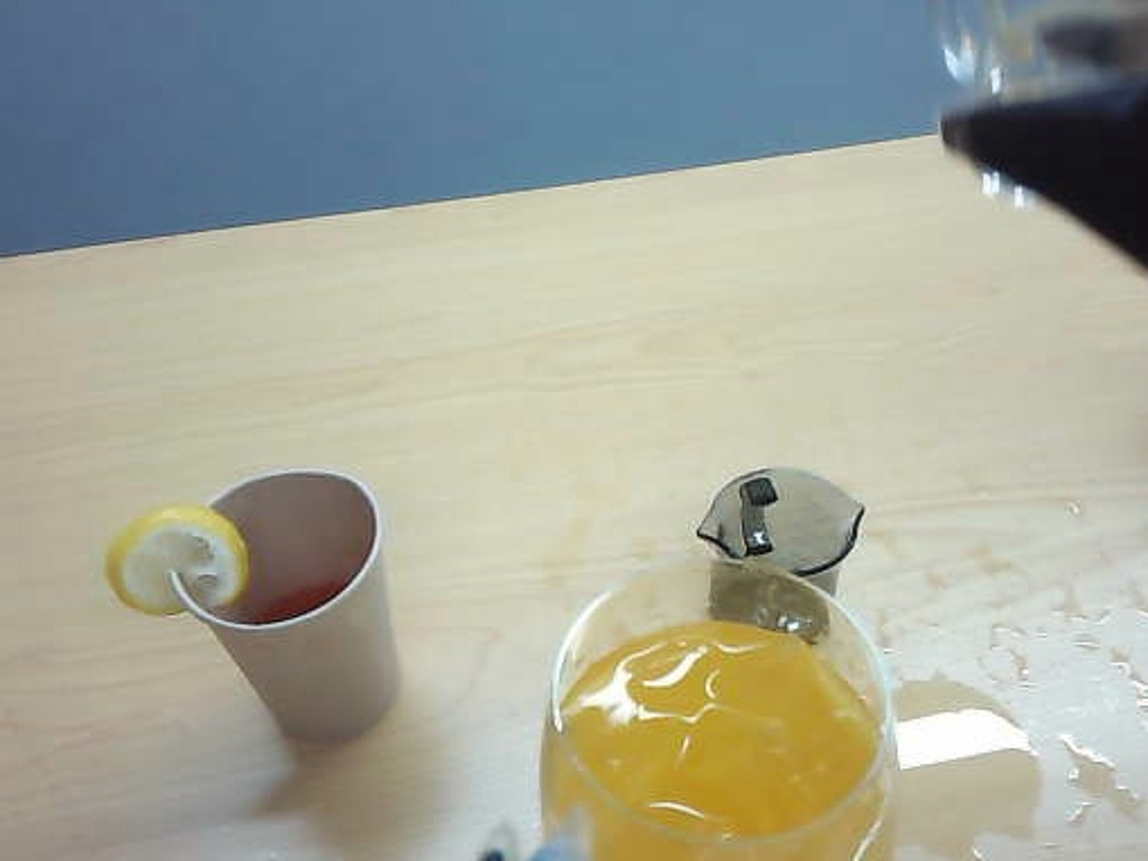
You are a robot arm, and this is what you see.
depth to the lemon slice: 364 mm.
